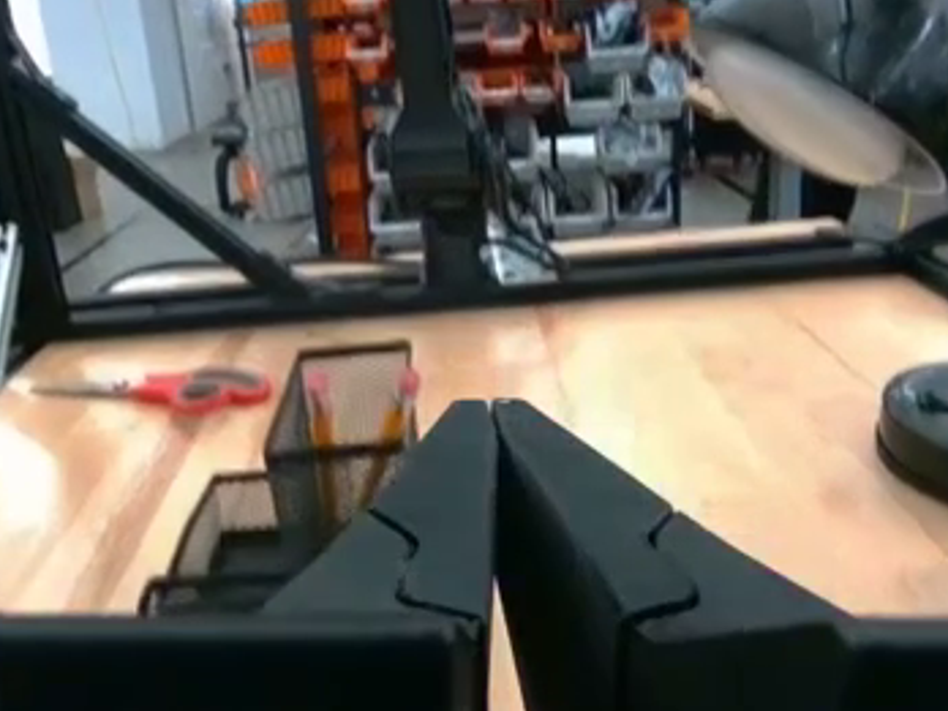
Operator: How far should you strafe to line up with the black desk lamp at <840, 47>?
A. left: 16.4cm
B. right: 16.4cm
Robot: B. right: 16.4cm
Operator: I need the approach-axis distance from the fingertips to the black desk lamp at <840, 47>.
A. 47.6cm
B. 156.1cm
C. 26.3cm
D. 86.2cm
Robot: C. 26.3cm
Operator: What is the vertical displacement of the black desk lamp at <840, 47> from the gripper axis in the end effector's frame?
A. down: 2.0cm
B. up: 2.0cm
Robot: B. up: 2.0cm
